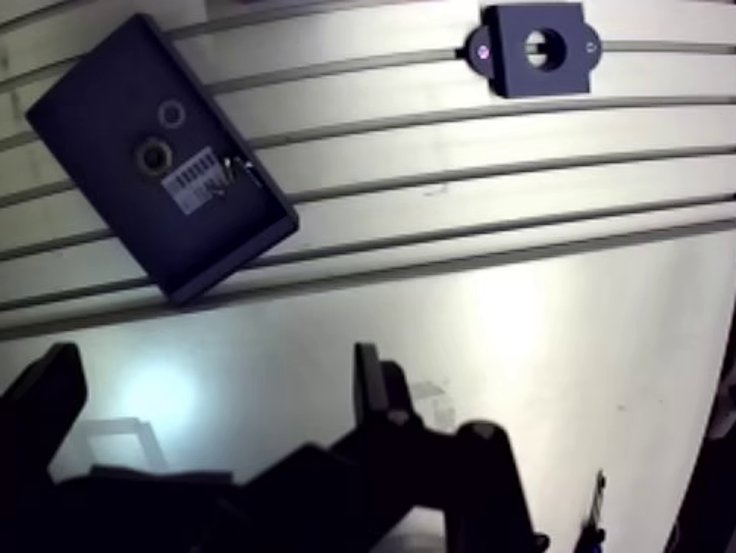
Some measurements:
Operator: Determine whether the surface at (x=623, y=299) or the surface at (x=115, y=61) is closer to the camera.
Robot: The surface at (x=115, y=61)
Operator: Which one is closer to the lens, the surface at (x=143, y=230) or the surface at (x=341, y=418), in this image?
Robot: The surface at (x=143, y=230)
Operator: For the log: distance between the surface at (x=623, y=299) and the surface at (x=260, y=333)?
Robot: 346 mm
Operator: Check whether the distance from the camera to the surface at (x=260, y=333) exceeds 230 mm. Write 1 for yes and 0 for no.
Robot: 1
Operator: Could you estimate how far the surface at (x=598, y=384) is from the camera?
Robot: 546 mm
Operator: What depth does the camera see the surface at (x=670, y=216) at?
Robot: 494 mm
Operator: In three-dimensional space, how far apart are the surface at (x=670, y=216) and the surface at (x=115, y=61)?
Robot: 516 mm
